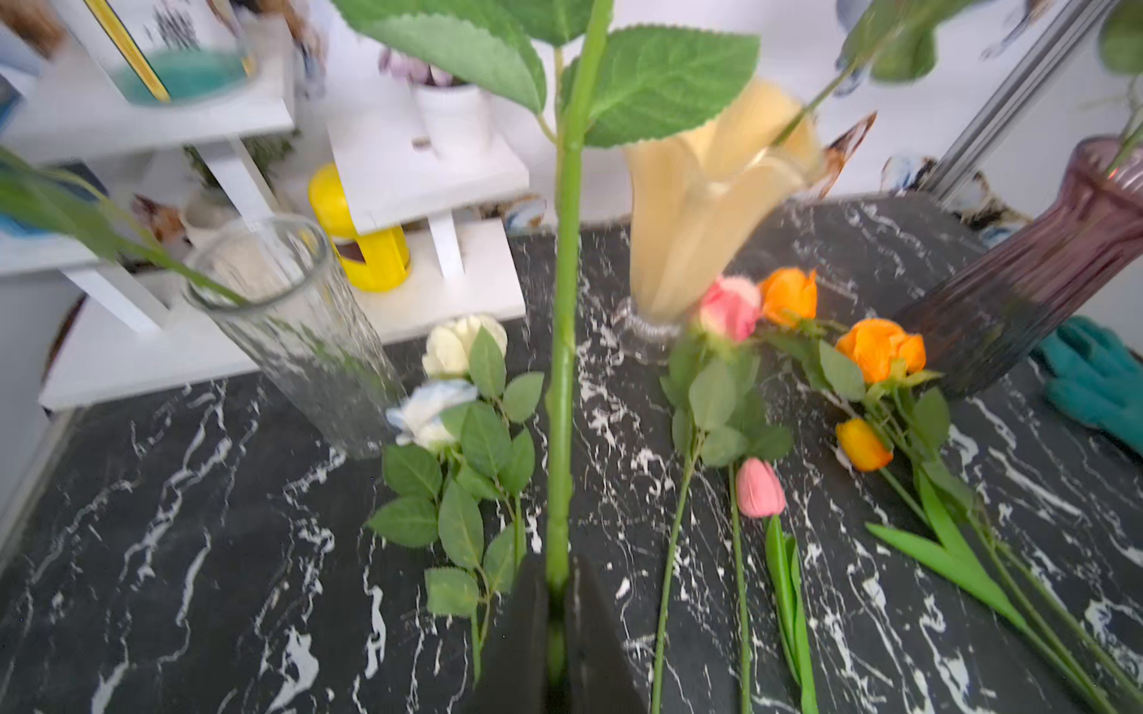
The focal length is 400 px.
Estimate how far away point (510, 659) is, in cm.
6.1
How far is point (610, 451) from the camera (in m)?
0.38
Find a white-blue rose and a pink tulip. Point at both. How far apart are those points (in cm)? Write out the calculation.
White-blue rose: pixel (418, 422), depth ≈ 33.5 cm
Pink tulip: pixel (759, 489), depth ≈ 32.8 cm
Difference across the image ≈ 28.7 cm
Depth difference = 33.5 - 32.8 = 0.7 cm
Distance = √(difference across the image² + depth difference²) = √(28.7² + 0.7²) = 28.7 cm
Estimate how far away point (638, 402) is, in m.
0.41
